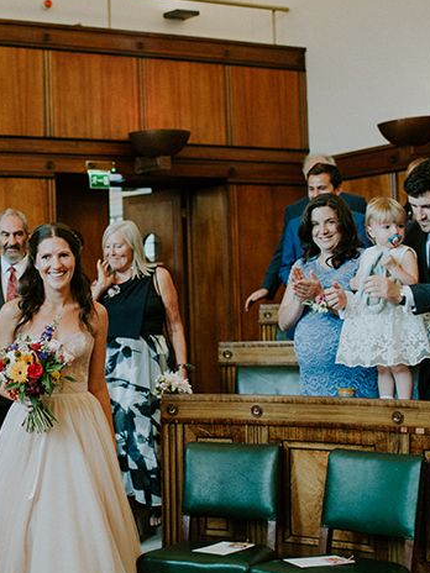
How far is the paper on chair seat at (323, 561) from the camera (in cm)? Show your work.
Endpoints: (287, 563), (352, 559)
Real span ≈ 24.4 cm
Apparent span = √((352 − 287)² + (563 − 559)²) = 65 px
Focal length ≈ 1180 px
Depth = focal length × real span ÷ apparent span = 1180 × 24.4 ÷ 65 = 443.0 cm
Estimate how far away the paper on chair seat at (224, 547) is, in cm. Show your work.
Endpoints: (196, 548), (251, 548)
Real span ≈ 21.6 cm
Apparent span = 251 − 196 = 55 px
Depth = focal length × real span ÷ apparent span = 1180 × 21.6 ÷ 55 = 463.4 cm
